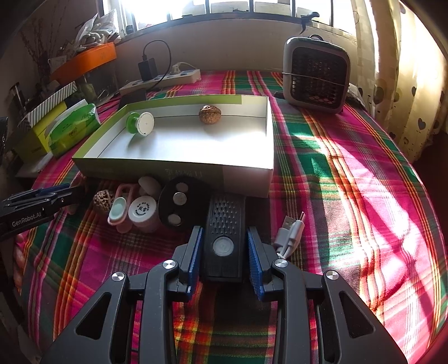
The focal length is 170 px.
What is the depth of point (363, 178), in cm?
15.4
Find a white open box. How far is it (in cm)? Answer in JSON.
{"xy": [168, 168], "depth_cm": 13.8}
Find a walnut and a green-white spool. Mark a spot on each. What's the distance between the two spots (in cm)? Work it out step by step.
Walnut: pixel (210, 113), depth: about 21.4 cm
Green-white spool: pixel (141, 123), depth: about 21.2 cm
Gap across the image: about 9.8 cm
Depth gap = 21.4 - 21.2 = 0.2 cm
Distance = sqrt(gap across the image^2 + depth gap^2) = sqrt(9.8^2 + 0.2^2) = 9.8 cm
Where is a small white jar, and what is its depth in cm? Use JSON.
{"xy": [143, 211], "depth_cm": 12.6}
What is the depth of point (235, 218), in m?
0.114
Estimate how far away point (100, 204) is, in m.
0.125
